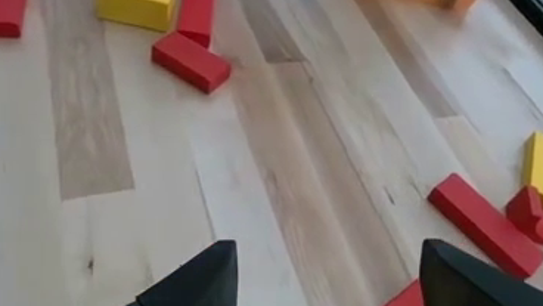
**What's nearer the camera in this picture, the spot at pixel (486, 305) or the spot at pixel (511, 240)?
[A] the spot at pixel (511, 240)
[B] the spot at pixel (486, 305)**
B

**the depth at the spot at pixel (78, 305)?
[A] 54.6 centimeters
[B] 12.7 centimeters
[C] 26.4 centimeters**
C

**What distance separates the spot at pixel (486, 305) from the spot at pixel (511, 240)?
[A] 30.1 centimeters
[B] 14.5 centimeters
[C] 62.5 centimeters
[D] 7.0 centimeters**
A

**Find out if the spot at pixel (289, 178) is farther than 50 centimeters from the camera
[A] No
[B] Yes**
A

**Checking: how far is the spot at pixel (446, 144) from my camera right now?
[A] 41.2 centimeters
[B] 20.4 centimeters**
A

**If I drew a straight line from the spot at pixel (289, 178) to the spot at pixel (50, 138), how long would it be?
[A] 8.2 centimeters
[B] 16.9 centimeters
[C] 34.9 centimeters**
B

